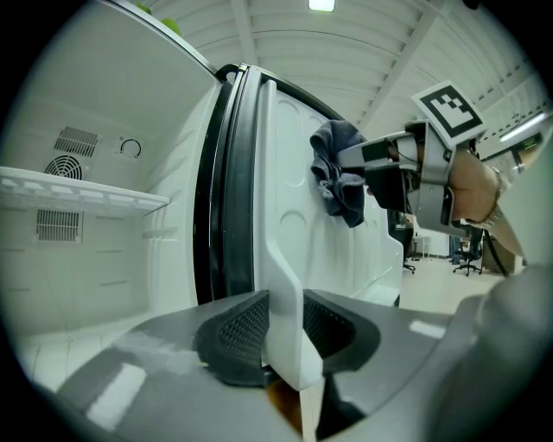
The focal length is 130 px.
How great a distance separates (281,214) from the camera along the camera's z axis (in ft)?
0.466

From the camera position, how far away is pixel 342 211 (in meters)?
0.177

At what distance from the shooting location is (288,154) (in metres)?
0.154

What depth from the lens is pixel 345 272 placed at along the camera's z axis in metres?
0.197

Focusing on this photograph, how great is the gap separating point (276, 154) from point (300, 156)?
0.038 metres

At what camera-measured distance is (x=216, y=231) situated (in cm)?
10.3

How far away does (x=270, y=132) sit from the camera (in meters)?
0.119

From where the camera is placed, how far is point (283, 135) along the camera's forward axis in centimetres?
15.3

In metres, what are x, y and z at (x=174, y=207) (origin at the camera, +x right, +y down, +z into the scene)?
(-0.116, -0.019, 0.120)

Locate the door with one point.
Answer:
[285, 346]

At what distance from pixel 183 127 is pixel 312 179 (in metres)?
0.202

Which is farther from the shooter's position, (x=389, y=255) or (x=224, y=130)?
(x=389, y=255)

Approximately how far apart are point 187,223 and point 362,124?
9.239 feet

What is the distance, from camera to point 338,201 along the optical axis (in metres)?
0.166

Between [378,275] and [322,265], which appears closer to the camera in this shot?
[322,265]

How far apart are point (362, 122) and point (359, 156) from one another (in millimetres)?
2661

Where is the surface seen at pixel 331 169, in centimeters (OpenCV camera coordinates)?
(6.5, -7.2, 15.7)

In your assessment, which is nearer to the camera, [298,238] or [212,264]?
[212,264]
